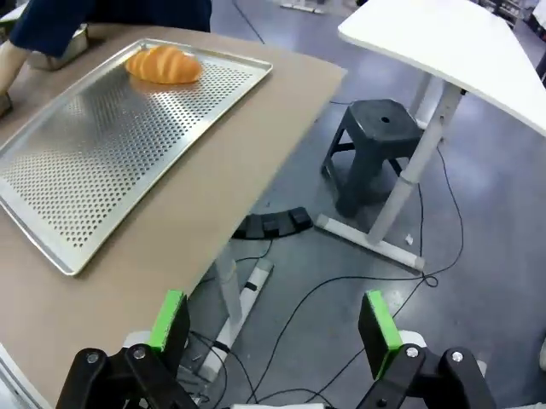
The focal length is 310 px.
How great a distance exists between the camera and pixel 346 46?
2346mm

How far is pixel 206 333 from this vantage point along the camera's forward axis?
1.027m

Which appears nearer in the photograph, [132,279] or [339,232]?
[132,279]

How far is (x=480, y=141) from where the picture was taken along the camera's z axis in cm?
173.7

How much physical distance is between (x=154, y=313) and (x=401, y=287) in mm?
1142

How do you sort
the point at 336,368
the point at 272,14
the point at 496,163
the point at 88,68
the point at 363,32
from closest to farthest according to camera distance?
1. the point at 88,68
2. the point at 363,32
3. the point at 336,368
4. the point at 496,163
5. the point at 272,14

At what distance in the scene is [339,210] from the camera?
1.363m

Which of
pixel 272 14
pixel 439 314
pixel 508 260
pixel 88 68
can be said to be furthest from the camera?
pixel 272 14

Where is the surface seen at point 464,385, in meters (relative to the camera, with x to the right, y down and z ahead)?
(0.057, 0.053, 0.069)

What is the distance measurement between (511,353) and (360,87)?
6.104 ft

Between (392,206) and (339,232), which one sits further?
(339,232)

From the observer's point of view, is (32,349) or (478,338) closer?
(32,349)

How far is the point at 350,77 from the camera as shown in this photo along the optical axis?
2050mm

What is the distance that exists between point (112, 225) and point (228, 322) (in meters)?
0.833

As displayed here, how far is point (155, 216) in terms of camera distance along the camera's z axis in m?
0.300

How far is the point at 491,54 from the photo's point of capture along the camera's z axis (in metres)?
0.629

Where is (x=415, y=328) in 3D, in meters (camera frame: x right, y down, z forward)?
(0.565, 0.470, 1.078)

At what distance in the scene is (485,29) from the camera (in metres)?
0.779

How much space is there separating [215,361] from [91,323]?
833mm

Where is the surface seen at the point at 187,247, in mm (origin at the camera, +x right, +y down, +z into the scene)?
(-82, 35, 282)

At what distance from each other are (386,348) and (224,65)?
48.3 centimetres

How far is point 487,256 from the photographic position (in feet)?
4.139

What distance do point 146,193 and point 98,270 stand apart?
0.097m
